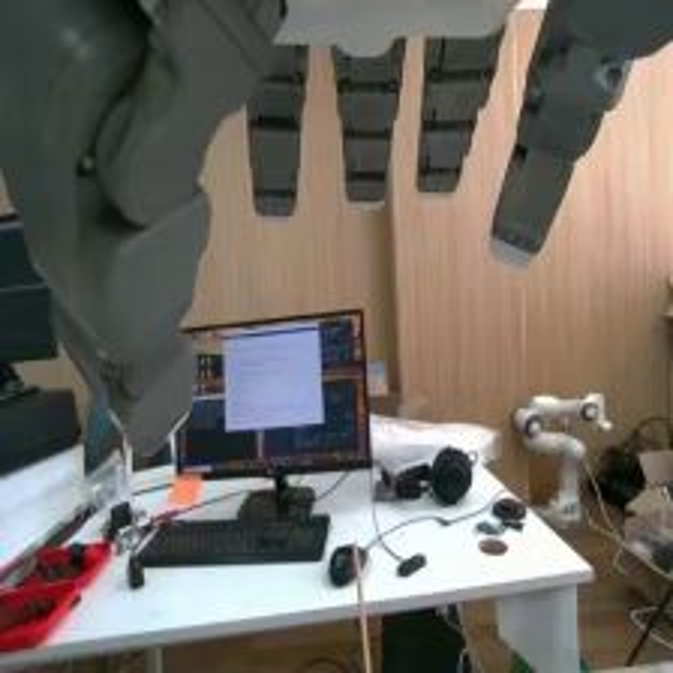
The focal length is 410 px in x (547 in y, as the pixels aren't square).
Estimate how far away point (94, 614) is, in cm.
79.4
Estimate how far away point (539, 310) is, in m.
2.802
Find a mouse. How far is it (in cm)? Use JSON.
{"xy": [341, 563], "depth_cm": 81.9}
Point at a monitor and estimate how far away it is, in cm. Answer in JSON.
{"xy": [298, 404], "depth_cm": 112.4}
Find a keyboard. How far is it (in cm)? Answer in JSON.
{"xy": [271, 542], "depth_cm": 94.4}
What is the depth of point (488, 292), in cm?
274.3
